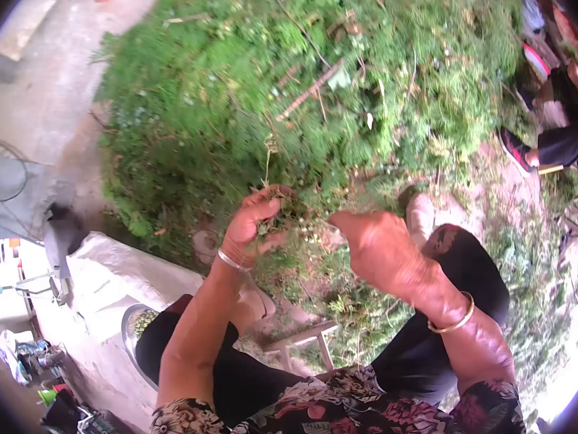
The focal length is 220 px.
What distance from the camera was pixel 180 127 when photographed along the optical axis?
1.680 ft

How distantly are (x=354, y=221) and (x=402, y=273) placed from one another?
0.071 m

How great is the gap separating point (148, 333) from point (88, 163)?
1049mm

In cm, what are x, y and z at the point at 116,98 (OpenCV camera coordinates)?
(-61.3, -41.0, 51.9)

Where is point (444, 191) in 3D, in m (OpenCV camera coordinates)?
(0.500, -0.076, 0.588)

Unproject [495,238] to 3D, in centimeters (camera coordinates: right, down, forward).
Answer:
(73.9, 8.6, 53.2)

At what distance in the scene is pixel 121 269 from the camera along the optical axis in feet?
1.911

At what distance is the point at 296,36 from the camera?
341 millimetres

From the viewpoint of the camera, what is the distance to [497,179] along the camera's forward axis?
1.789ft

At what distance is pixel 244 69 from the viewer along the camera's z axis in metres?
0.445

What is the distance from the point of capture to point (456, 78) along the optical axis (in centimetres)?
38.4

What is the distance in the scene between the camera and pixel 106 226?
83.5 centimetres

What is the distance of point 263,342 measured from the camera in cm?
69.3

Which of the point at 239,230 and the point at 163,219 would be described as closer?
the point at 239,230

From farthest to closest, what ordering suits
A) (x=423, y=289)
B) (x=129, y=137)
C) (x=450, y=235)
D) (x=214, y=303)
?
(x=129, y=137), (x=450, y=235), (x=214, y=303), (x=423, y=289)

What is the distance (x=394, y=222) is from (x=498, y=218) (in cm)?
70.7

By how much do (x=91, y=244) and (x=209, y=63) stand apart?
0.776 meters

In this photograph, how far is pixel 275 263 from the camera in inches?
26.21

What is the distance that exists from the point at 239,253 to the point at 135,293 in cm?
53.4

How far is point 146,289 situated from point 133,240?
1.082 feet

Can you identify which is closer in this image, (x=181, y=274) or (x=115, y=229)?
(x=181, y=274)

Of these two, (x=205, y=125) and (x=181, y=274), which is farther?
(x=181, y=274)

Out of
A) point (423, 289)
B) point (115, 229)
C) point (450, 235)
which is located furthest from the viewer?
point (115, 229)
